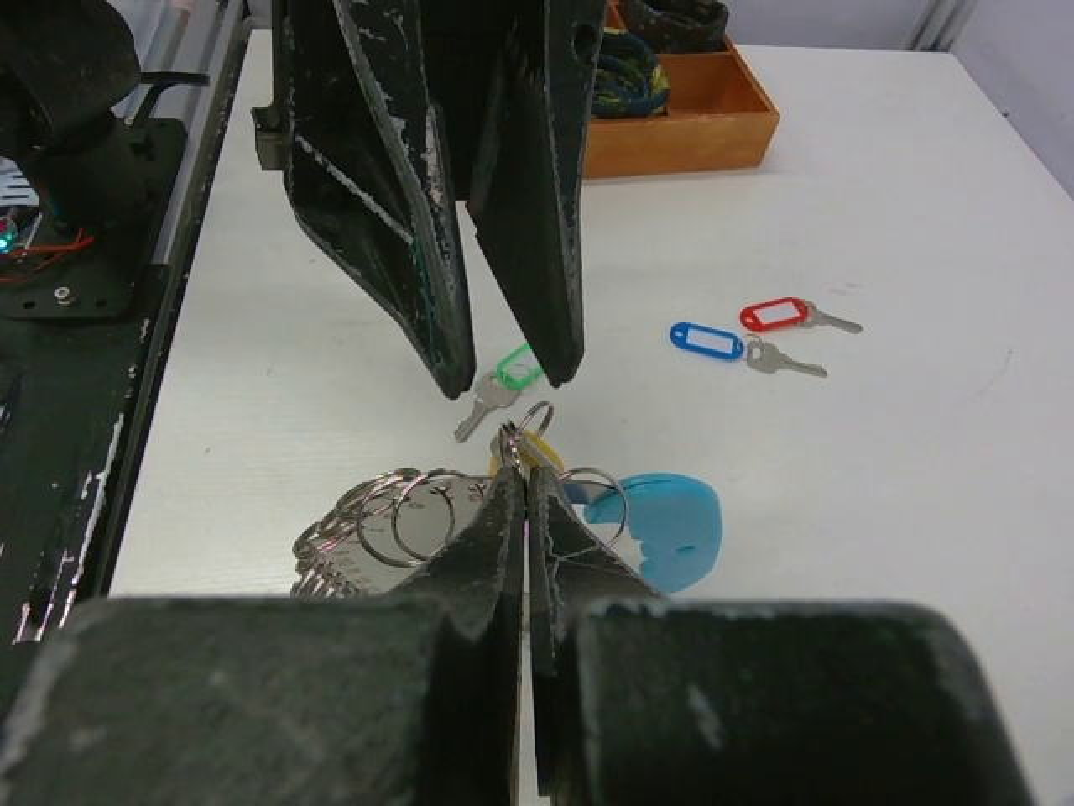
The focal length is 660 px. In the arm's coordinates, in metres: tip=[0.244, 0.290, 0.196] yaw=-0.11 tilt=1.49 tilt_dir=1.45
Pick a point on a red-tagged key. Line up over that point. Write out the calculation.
Red-tagged key: pixel (784, 311)
Spot straight below the gripper: (488, 667)
Gap right in the picture: about 0.193 m
Gap up in the picture: about 0.232 m
Picture right, in the arm's axes = (cos(yaw), sin(yaw)) = (cos(-0.11), sin(-0.11)) = (0.994, -0.110)
Picture up, in the arm's axes = (-sin(yaw), cos(yaw)) = (0.110, 0.994)
Move = gap right * picture right + gap up * picture up = 0.193 * (0.994, -0.110) + 0.232 * (0.110, 0.994) = (0.217, 0.209) m
Target = tip + move = (0.244, 0.290) + (0.217, 0.209) = (0.461, 0.499) m
Length of the move = sqrt(0.217^2 + 0.209^2) = 0.301 m
Lined up before the move (within 0.02 m)? 0.301 >= 0.02, so no
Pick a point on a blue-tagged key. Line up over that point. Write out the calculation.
Blue-tagged key: pixel (714, 343)
Spot straight below the gripper: (488, 667)
Gap right in the picture: about 0.138 m
Gap up in the picture: about 0.200 m
Picture right, in the arm's axes = (cos(yaw), sin(yaw)) = (cos(-0.11), sin(-0.11)) = (0.994, -0.110)
Picture up, in the arm's axes = (-sin(yaw), cos(yaw)) = (0.110, 0.994)
Move = gap right * picture right + gap up * picture up = 0.138 * (0.994, -0.110) + 0.200 * (0.110, 0.994) = (0.159, 0.184) m
Target = tip + move = (0.244, 0.290) + (0.159, 0.184) = (0.403, 0.474) m
Length of the move = sqrt(0.159^2 + 0.184^2) = 0.243 m
Lined up before the move (within 0.02 m)? 0.243 >= 0.02, so no
